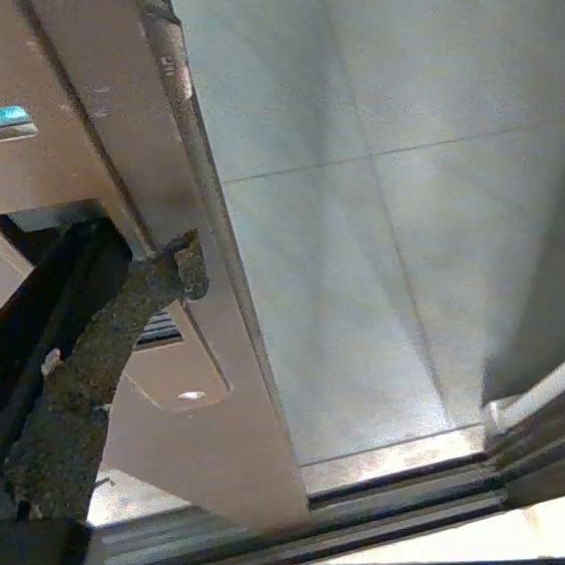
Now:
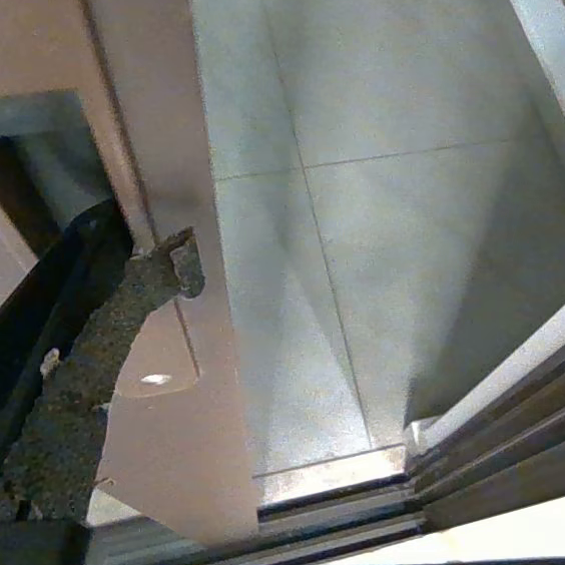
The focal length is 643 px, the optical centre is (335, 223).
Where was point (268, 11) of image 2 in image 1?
[326, 3]
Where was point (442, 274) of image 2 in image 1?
[512, 257]
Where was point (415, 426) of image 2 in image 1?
[493, 406]
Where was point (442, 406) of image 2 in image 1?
[521, 385]
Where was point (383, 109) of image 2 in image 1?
[445, 94]
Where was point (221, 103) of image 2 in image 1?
[286, 97]
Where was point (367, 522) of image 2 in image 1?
[443, 501]
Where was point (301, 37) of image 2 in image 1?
[359, 27]
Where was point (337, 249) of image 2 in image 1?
[406, 236]
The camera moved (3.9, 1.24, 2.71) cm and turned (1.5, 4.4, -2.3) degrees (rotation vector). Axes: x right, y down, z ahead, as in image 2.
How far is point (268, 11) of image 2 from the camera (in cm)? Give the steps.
In image 1: (326, 3)
Lens distortion: small
Corrected for the turn = (326, 3) rotated by (-1.5, -4.4, 2.3) degrees = (285, 20)
Shift in x = 285 - 268 = 17 px
Pixels from centre = 285 - 335 = -50 px
Depth = (focal length * move right - pixels from centre * move ahead) / shift = (643 * 3.9 - (-50) * 2.71) / 17 = (2507.7 - (-135.5)) / 17 = 2643.2 / 17 = 155.5 cm
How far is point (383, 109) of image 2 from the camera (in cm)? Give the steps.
In image 1: (445, 94)
Lens distortion: small
Corrected for the turn = (445, 94) rotated by (-1.5, -4.4, 2.3) degrees = (399, 116)
Shift in x = 399 - 383 = 16 px
Pixels from centre = 399 - 335 = 64 px
Depth = (focal length * move right - pixels from centre * move ahead) / shift = (643 * 3.9 - 64 * 2.71) / 16 = (2507.7 - 173.44) / 16 = 2334.26 / 16 = 145.9 cm
